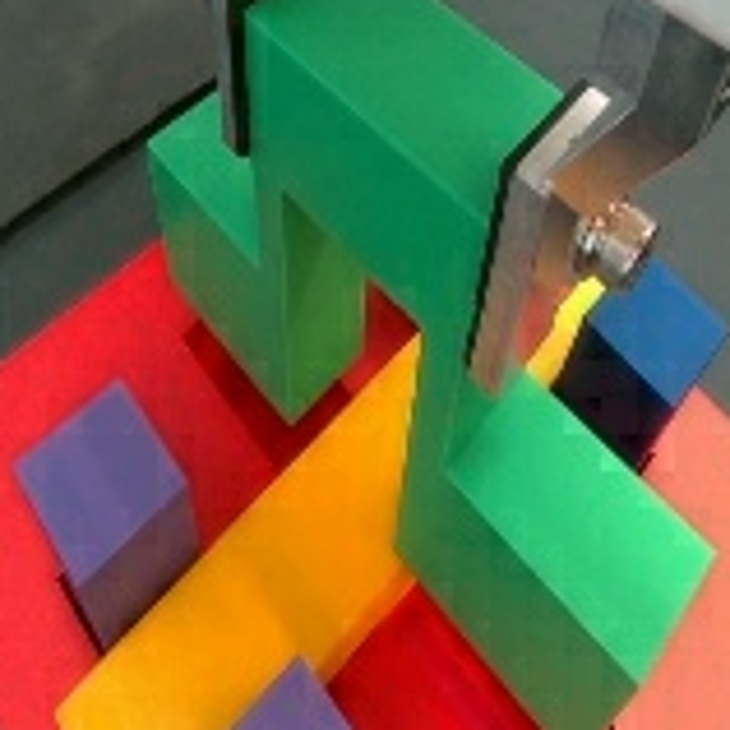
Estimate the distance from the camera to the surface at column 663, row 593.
Maybe 6.1 in.
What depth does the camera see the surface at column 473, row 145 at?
Approximately 5.1 in.
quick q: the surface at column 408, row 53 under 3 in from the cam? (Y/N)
N
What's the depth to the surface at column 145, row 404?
9.4 in or so.
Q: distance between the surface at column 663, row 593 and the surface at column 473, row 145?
About 3.3 in, straight-line.
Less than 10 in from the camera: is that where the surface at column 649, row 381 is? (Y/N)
Y
